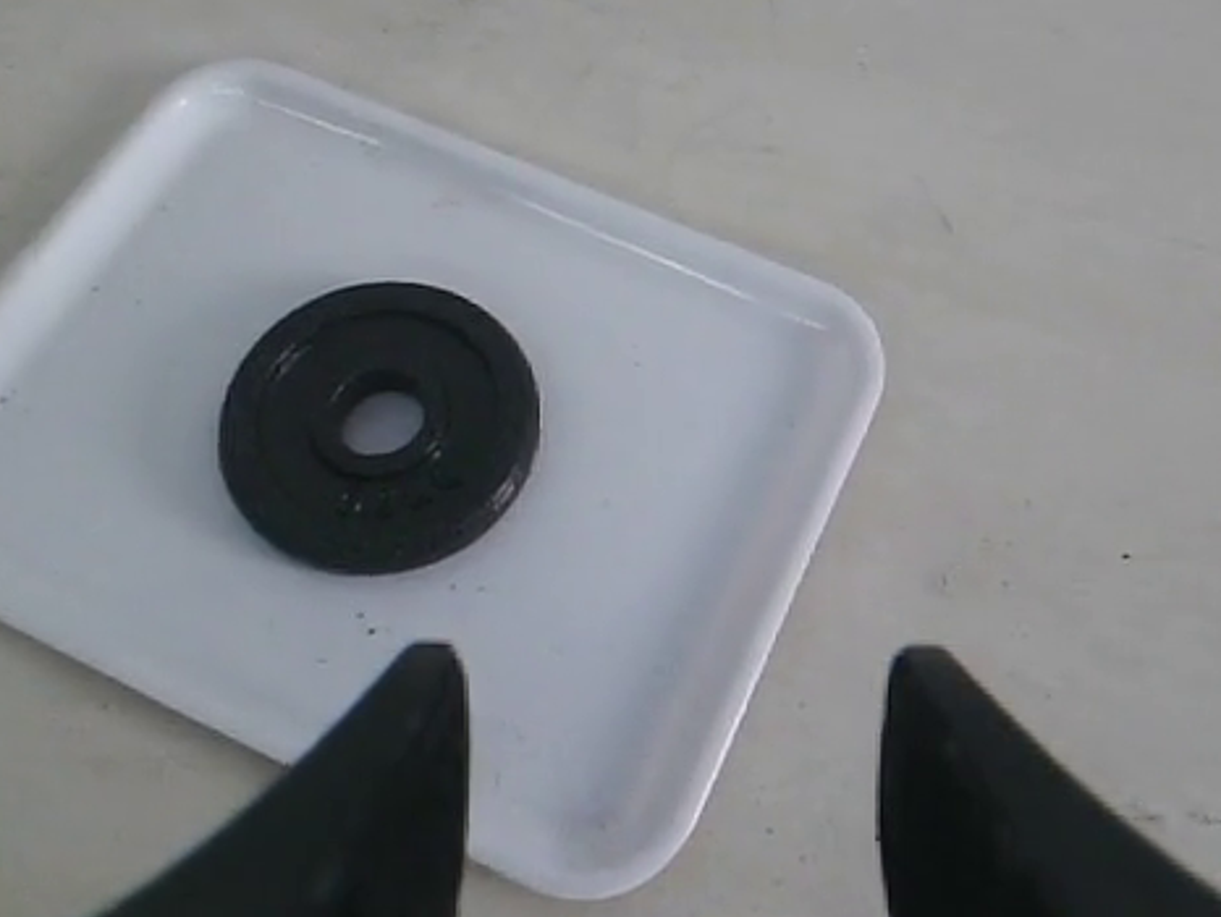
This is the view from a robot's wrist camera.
### What does the black disc at (347, 509) measure across?
(A) 0.04 m
(B) 0.09 m
B

